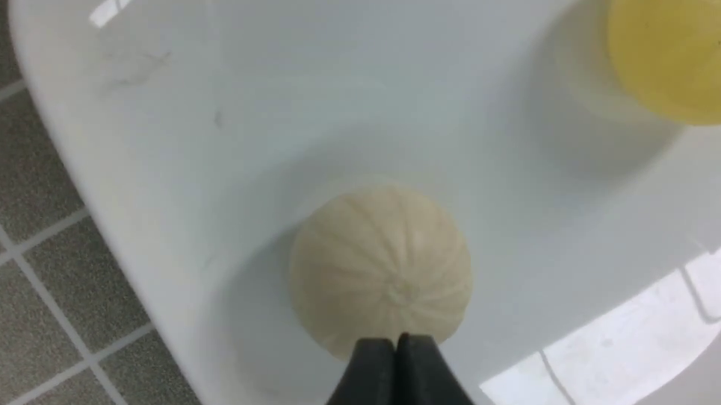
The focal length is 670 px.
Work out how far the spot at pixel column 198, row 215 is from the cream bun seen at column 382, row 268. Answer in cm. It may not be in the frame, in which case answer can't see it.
5.9 centimetres.

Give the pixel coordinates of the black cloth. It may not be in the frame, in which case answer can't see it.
can't see it

